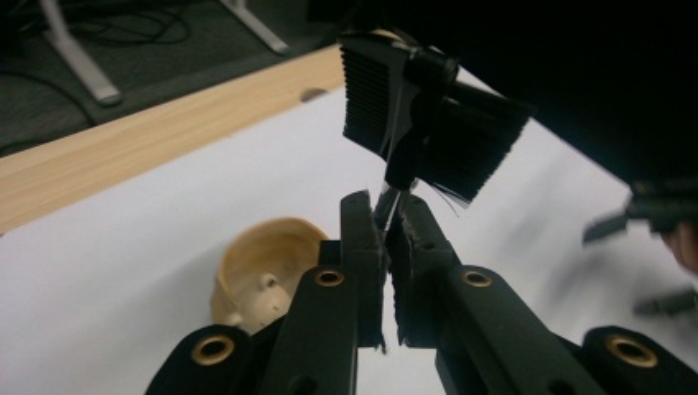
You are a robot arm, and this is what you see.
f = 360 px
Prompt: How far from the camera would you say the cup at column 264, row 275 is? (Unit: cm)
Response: about 19.0 cm

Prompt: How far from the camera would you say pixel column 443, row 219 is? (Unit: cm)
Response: about 38.4 cm

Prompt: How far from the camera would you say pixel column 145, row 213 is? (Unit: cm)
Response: about 30.8 cm

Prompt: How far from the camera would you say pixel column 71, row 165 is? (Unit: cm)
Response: about 34.2 cm

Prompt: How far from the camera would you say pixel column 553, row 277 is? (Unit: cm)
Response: about 37.5 cm

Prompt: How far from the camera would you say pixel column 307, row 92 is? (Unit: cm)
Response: about 48.0 cm

